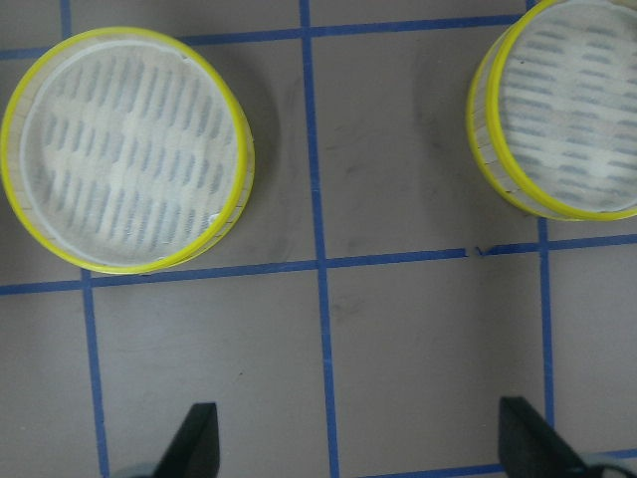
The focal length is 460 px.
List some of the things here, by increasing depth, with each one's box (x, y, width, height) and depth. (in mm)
1. round yellow-rimmed basket: [0, 27, 254, 247]; 432 mm
2. round yellow-rimmed basket: [467, 0, 170, 221]; 463 mm

